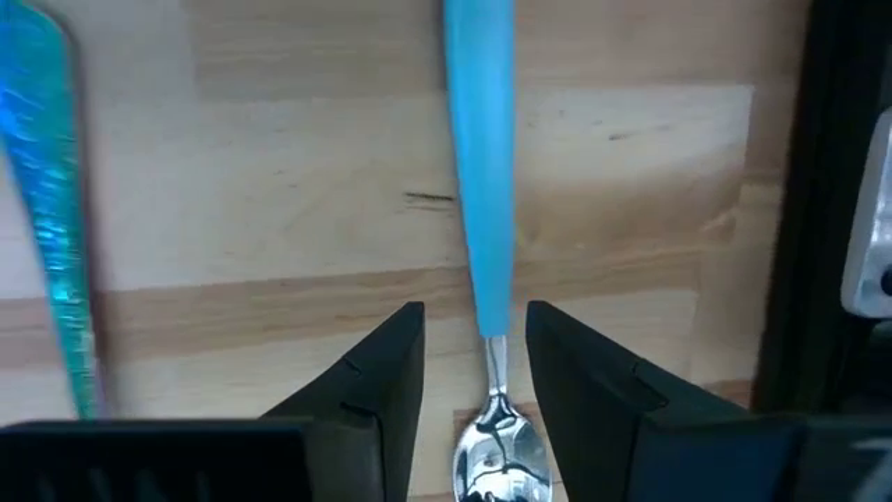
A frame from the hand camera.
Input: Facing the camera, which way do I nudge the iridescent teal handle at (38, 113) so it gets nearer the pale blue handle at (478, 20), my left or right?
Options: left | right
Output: left
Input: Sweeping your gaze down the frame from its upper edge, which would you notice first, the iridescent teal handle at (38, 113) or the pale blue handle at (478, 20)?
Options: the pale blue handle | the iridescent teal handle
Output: the pale blue handle
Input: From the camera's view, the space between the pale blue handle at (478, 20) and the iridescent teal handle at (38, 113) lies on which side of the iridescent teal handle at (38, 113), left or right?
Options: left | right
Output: right
